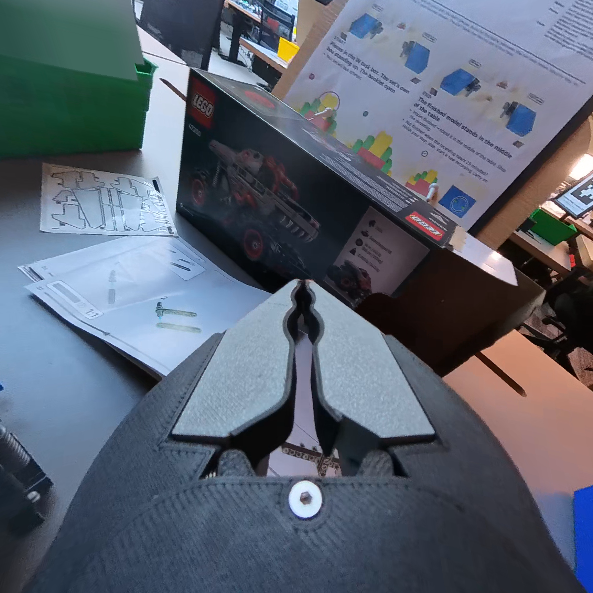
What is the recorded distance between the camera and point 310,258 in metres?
0.254

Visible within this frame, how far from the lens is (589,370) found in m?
1.942

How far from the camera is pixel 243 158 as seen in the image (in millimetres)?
254

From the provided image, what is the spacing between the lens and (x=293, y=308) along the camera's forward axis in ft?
0.361

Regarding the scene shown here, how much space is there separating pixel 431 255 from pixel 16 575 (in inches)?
10.81

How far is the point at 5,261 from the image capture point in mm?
216

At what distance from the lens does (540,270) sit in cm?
271.1

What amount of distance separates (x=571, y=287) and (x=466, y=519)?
2459 millimetres

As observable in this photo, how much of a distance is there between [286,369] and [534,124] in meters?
0.375

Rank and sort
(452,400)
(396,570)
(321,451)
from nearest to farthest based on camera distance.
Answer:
(396,570)
(452,400)
(321,451)

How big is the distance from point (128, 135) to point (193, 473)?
445mm

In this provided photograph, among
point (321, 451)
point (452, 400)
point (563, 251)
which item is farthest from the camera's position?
point (563, 251)

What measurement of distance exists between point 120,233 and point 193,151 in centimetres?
10.8

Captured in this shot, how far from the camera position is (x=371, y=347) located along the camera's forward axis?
3.52 inches

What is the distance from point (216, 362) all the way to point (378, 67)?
15.70 inches

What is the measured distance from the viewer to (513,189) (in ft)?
0.953

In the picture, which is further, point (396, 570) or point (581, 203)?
point (581, 203)

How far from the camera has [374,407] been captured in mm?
69

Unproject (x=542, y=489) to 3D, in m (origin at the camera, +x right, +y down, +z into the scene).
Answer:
(0.243, 0.191, 0.257)

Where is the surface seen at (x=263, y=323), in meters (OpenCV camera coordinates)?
(-0.012, 0.010, 0.101)

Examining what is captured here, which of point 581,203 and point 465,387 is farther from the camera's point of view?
point 581,203

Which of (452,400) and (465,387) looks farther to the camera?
(465,387)

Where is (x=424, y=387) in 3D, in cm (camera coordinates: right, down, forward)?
(3.6, 2.6, 7.5)
